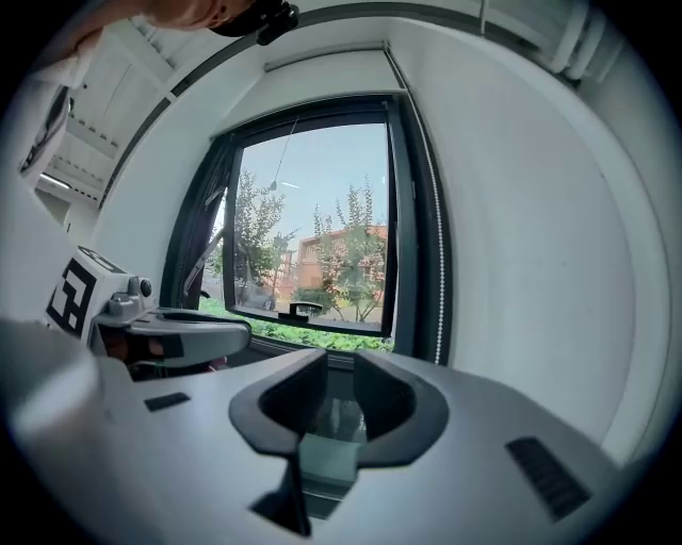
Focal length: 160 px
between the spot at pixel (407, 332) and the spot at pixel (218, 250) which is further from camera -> The spot at pixel (218, 250).
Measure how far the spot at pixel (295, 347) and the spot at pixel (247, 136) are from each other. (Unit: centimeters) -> 79.6 cm.
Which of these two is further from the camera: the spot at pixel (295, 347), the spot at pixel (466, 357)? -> The spot at pixel (295, 347).
